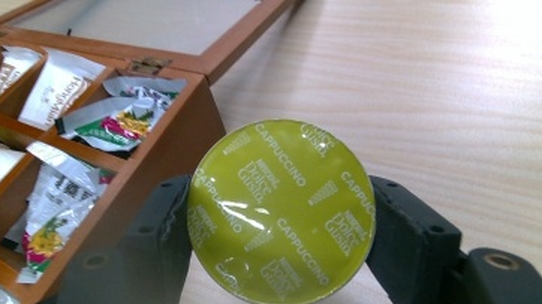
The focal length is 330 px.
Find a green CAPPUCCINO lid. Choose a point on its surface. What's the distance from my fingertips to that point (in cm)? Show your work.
Where the fingertips would meet: pixel (272, 198), depth: about 11.2 cm
Green CAPPUCCINO lid: pixel (280, 199), depth: about 8.3 cm
Forward = object depth - fingertip depth = 8.3 - 11.2 = -2.9 cm
Right of the fingertips: about 0.0 cm
Down from the fingertips: about -0.1 cm
Total distance = sqrt(forward^2 + right^2 + down^2) = sqrt((-2.9)^2 + 0.0^2 + (-0.1)^2) = 2.9 cm
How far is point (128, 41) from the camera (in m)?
0.31
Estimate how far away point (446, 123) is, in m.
0.19
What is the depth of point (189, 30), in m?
0.29
